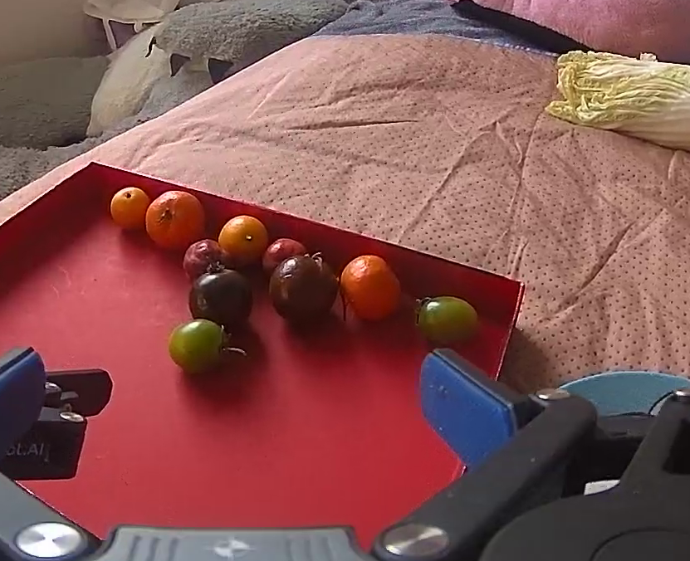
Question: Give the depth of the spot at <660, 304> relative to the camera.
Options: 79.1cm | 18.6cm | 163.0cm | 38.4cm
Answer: 38.4cm

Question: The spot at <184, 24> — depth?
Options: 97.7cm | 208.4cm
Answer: 97.7cm

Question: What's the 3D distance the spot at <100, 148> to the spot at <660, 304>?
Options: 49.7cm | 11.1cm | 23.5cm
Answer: 49.7cm

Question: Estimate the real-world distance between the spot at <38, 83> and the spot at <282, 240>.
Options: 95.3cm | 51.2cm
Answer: 95.3cm

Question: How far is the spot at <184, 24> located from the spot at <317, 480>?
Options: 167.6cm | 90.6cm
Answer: 90.6cm

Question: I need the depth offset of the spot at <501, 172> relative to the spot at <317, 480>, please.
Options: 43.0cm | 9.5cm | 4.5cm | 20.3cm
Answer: 20.3cm

